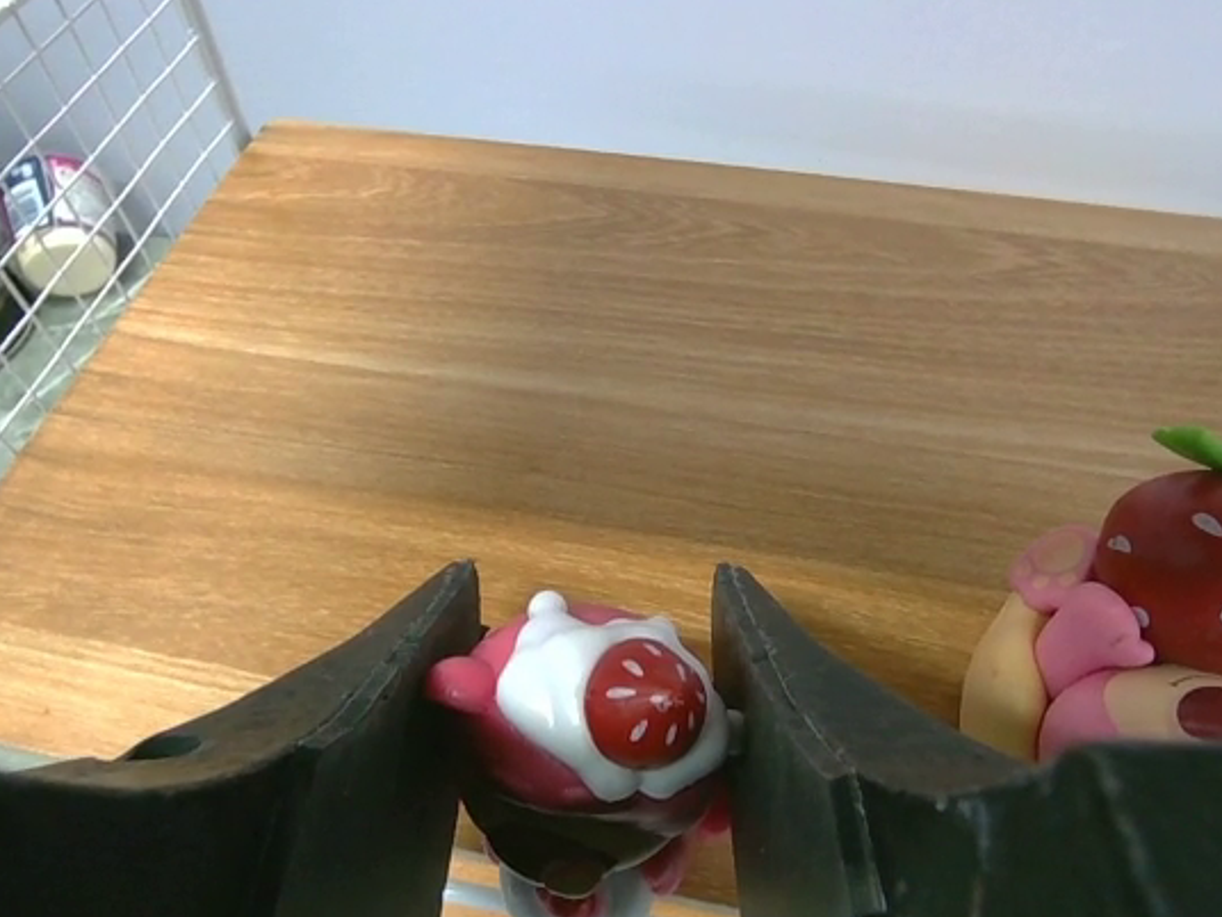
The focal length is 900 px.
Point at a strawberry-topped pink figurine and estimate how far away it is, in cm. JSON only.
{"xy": [596, 733], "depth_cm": 10.6}
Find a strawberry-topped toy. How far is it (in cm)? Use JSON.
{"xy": [1168, 623], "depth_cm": 12.3}
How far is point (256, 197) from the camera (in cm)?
24.9
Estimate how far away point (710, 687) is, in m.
0.115
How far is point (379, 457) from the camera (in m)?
0.195
